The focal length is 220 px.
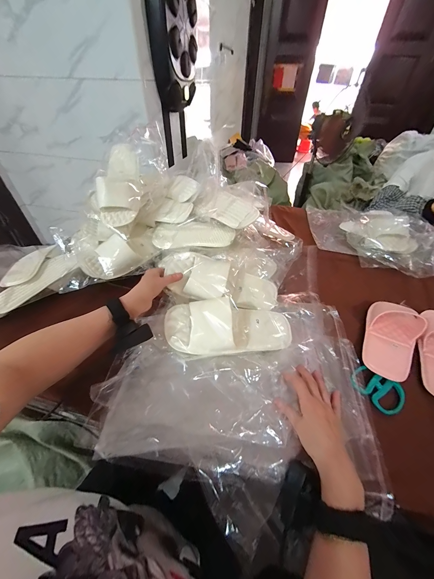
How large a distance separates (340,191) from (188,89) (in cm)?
123.6

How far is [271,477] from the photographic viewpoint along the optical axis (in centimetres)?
32.7

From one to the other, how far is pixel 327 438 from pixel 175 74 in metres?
1.717

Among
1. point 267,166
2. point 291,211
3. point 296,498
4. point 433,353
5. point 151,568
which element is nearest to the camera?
point 151,568

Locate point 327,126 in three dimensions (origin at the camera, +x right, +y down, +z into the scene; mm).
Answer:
(1074, -1587, 2160)

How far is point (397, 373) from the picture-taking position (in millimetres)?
421

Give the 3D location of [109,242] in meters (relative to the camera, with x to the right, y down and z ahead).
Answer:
(-0.289, -0.127, 0.595)

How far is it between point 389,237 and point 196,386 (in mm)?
737

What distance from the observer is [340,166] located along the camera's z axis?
2.240 m

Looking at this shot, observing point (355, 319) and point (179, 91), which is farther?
point (179, 91)

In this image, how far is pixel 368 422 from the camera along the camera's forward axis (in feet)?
1.192

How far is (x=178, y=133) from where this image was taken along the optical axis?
1546mm

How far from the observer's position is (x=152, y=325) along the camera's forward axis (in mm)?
482

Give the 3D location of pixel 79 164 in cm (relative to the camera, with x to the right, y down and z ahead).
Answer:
(-98.2, -88.9, 158.3)

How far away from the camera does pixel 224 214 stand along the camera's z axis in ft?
1.787

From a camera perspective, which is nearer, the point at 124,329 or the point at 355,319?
the point at 124,329

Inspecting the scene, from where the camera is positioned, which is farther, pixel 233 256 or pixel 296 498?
pixel 233 256

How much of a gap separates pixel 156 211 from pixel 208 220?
0.177 metres

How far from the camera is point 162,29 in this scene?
1100 mm

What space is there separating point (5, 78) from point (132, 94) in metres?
0.817

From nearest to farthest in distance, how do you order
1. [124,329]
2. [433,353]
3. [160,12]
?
1. [124,329]
2. [433,353]
3. [160,12]

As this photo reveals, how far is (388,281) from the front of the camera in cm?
64.1

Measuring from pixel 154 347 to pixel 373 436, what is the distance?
0.403 m
